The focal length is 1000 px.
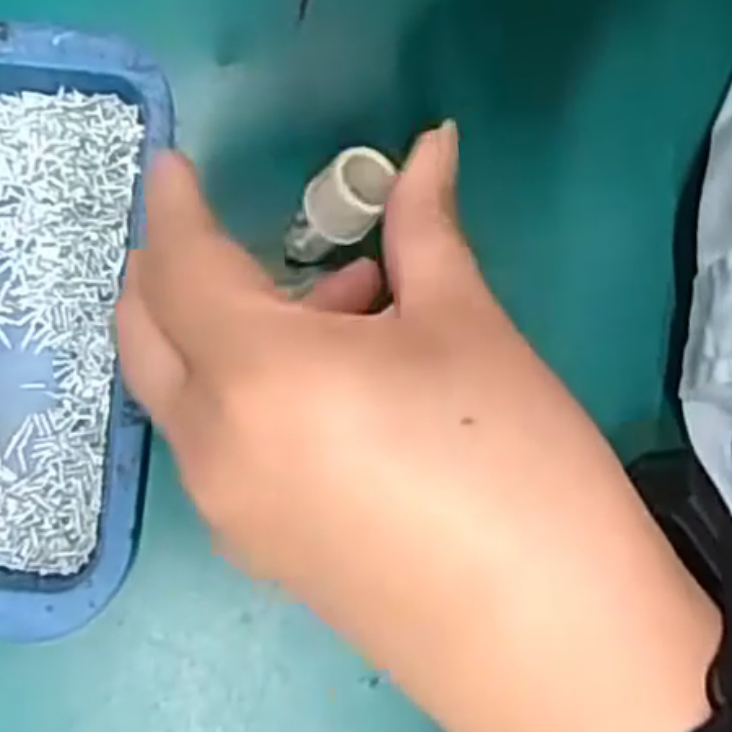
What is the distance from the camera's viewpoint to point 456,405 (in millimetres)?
192

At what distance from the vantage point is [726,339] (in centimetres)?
25.7

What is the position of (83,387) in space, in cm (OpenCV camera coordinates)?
(-7.7, 0.6, 27.0)

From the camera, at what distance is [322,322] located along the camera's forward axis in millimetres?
194

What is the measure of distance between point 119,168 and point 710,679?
0.632 feet

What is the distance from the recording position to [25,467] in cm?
26.6

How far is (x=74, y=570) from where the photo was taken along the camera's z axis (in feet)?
0.844

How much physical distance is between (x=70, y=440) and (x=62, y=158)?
3.04 inches

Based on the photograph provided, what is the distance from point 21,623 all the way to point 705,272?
19.8cm

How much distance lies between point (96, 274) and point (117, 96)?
0.163 ft

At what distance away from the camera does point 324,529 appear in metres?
0.197

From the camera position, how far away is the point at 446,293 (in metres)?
0.216

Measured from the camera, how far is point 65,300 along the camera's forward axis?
0.896 feet

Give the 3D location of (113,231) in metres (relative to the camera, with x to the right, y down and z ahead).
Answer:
(-0.071, -0.038, 0.277)

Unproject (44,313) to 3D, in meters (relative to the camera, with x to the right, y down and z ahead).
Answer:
(-0.089, -0.015, 0.272)

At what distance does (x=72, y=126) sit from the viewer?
27.1 centimetres
